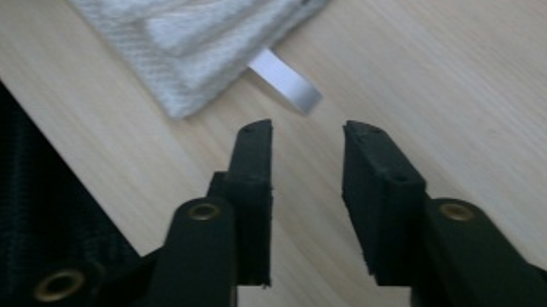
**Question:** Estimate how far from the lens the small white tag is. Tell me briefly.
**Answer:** Around 6.0 in.

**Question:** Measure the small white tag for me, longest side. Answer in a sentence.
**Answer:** It's 1.2 in long.

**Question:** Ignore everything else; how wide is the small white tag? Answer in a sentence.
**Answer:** It measures about 0.4 in.

